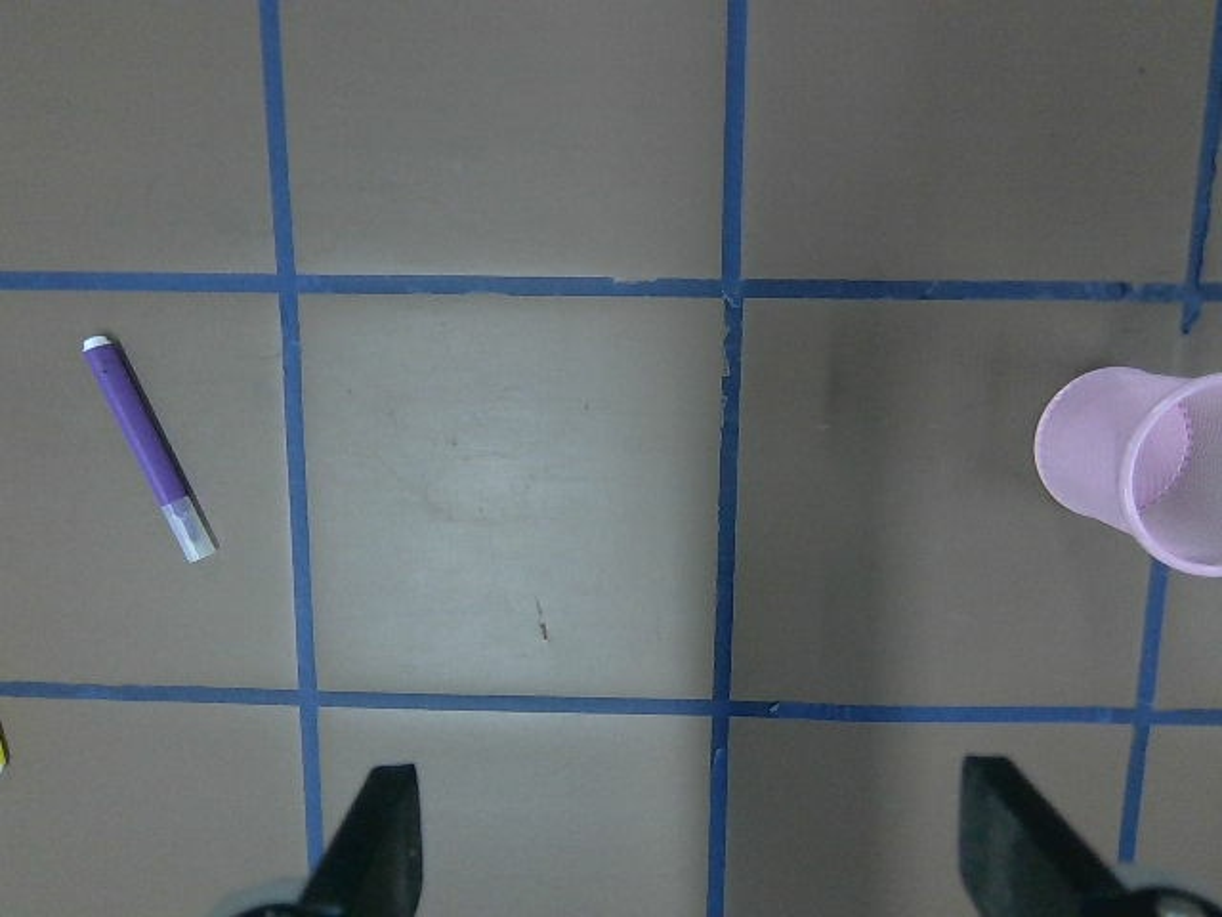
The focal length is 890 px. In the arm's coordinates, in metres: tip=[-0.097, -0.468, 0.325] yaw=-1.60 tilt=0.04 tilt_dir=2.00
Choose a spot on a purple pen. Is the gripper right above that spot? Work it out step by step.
Purple pen: at (104, 358)
Going straight down, the gripper lands at: (662, 487)
Gap right in the picture ≈ -0.300 m
Gap up in the picture ≈ 0.078 m
Picture right, in the arm's axes = (cos(yaw), sin(yaw)) = (cos(-1.60), sin(-1.60)) = (-0.029, -1.000)
Picture up, in the arm's axes = (-sin(yaw), cos(yaw)) = (1.000, -0.029)
Move = gap right × picture right + gap up × picture up = -0.300 × (-0.029, -1.000) + 0.078 × (1.000, -0.029) = (0.087, 0.298) m
New position = tip + move = (-0.097, -0.468) + (0.087, 0.298) = (-0.010, -0.170) m
Distance to move = √(0.087² + 0.298²) = 0.310 m
Lined up (within 0.02 m)? 0.310 ≥ 0.02, so no
